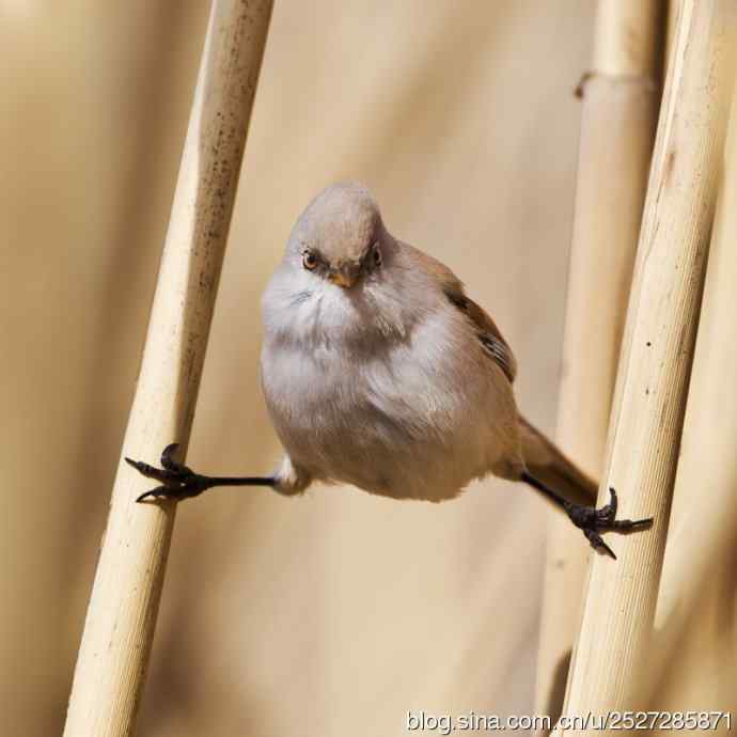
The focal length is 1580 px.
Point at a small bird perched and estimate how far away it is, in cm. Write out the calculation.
Location: (391, 375)
Edges: (267, 289), (613, 554)
Size in the image = √((613 − 267)² + (554 − 289)²) = 436 px
True size ≈ 10.0 cm
Distance = focal length × true size / size in the image = 1580 × 10.0 / 436 = 36.2 cm
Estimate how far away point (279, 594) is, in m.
0.448
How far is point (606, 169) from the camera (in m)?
0.405
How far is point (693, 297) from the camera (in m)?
0.305
